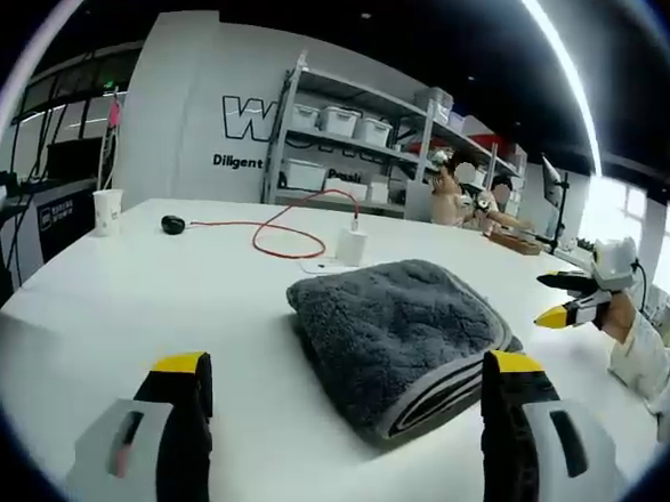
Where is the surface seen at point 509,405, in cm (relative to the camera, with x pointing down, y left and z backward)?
(5.3, -5.8, -5.3)

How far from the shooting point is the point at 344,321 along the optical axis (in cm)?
16.4

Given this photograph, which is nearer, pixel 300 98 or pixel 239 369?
pixel 239 369

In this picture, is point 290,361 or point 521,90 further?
point 521,90

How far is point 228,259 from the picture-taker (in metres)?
0.345

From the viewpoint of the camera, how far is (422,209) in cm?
168.7

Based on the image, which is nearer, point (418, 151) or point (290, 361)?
point (290, 361)

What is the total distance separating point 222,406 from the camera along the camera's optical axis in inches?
4.65

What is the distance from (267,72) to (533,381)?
2.848 metres

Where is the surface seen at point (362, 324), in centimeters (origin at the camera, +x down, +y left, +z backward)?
(5.0, -1.8, -15.8)

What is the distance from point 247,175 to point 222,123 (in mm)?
621

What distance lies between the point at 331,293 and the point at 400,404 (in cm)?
10.2

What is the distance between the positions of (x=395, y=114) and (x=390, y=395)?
120.10 inches

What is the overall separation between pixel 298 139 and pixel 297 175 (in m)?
0.542

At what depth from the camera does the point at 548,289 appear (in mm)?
465

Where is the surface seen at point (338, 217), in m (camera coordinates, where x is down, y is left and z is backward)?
(-0.122, -0.012, -0.876)

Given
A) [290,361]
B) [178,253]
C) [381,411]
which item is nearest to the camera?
[381,411]

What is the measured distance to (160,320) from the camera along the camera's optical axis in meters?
0.177

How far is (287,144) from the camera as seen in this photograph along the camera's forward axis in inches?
93.09

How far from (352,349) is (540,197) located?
5700 millimetres

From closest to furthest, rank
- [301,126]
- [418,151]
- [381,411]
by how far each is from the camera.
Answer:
[381,411]
[301,126]
[418,151]

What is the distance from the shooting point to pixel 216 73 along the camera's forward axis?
172.8 centimetres

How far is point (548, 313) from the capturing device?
22.0 cm
